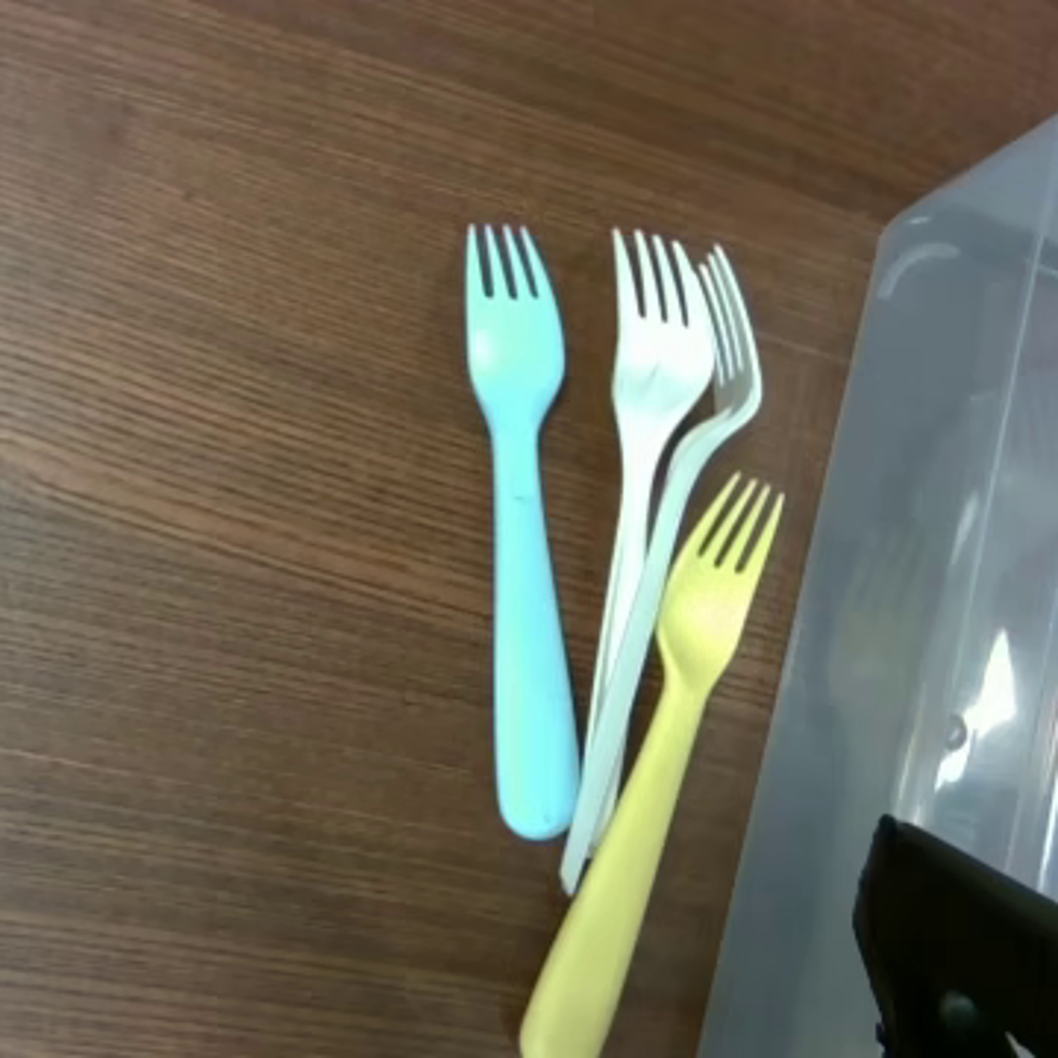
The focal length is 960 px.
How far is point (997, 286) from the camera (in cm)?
28.9
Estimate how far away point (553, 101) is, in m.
0.263
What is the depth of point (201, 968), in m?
0.224
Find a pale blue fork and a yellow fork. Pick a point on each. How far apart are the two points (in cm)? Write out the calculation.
Pale blue fork: pixel (512, 321), depth: about 24.3 cm
Yellow fork: pixel (721, 553), depth: about 25.7 cm
Gap across the image: about 8.3 cm
Depth gap = 25.7 - 24.3 = 1.4 cm
Distance = sqrt(gap across the image^2 + depth gap^2) = sqrt(8.3^2 + 1.4^2) = 8.4 cm
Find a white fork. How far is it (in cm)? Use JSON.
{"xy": [736, 348], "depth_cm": 25.1}
